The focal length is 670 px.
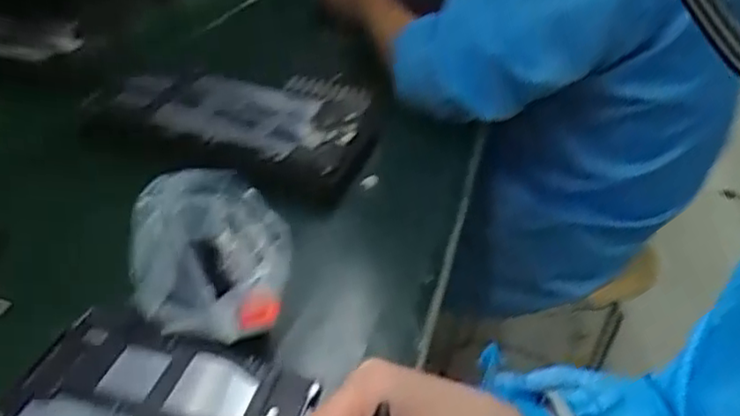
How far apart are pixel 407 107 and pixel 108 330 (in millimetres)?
399

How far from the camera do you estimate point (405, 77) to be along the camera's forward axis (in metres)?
0.69

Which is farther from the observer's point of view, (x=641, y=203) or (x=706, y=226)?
(x=706, y=226)

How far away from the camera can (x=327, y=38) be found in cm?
88.5

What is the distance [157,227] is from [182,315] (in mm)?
61

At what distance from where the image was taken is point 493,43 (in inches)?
27.12

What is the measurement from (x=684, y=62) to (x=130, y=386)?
2.168 ft

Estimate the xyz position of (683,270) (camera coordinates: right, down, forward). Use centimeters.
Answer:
(96.0, 19.0, 205.7)

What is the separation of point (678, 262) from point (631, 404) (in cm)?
190.3

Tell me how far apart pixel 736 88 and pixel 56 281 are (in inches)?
34.52

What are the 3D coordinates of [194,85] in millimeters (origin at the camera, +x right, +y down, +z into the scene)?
(-174, -122, 665)

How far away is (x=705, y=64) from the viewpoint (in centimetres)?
76.0

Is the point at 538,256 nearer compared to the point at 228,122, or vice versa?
the point at 228,122

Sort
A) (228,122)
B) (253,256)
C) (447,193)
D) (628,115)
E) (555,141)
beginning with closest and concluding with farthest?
(253,256) < (228,122) < (447,193) < (628,115) < (555,141)

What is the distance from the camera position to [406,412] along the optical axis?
26.3 cm

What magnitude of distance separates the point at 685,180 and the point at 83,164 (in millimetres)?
712

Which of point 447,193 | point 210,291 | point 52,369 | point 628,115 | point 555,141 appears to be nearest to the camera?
point 52,369

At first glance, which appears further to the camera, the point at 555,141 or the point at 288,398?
the point at 555,141

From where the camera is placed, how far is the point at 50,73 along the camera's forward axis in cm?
65.1

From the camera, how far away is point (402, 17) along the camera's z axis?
3.394ft

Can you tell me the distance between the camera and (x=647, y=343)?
2.04 m

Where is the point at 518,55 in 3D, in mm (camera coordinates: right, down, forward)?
(152, -156, 686)

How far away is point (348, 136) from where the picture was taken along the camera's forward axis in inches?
25.13
